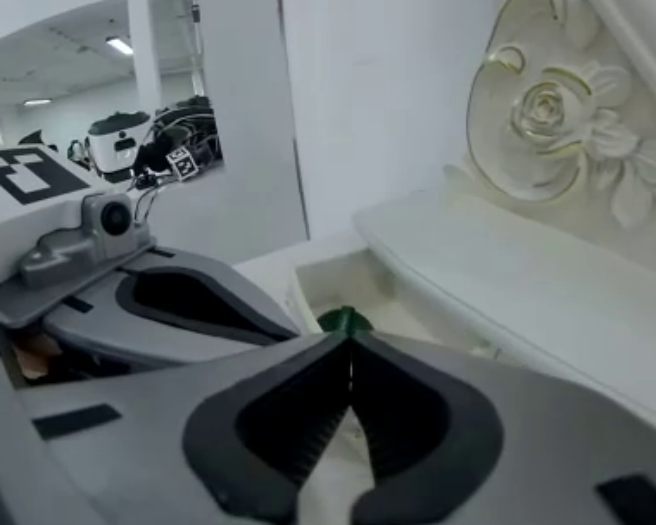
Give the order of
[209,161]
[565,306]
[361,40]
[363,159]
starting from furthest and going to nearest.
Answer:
1. [209,161]
2. [363,159]
3. [361,40]
4. [565,306]

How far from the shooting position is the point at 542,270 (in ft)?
0.484

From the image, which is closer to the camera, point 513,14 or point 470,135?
point 513,14

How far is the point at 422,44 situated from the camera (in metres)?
0.244

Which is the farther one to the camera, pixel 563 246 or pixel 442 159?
pixel 442 159

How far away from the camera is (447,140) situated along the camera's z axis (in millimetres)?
279

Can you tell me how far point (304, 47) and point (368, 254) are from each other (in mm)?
616

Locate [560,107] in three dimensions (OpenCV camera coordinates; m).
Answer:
(0.158, -0.097, 0.116)

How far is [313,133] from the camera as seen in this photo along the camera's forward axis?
668 mm

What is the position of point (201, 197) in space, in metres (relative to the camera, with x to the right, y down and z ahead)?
(-0.420, -0.197, 0.805)

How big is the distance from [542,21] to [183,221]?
0.965 meters

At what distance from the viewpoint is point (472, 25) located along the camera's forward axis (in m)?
0.176

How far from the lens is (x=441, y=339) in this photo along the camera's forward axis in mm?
214

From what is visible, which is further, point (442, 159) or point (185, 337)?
point (442, 159)

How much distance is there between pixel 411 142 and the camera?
34.0 cm

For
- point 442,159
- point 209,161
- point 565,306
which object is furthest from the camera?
point 209,161

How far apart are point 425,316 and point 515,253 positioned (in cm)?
9.8

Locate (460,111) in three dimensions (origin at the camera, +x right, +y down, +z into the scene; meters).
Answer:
(0.153, -0.170, 0.243)

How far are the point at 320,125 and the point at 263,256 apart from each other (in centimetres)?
41.4

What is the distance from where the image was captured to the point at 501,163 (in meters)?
0.192

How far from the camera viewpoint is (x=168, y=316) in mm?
102

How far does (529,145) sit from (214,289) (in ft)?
0.777

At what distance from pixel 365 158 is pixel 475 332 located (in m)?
0.416
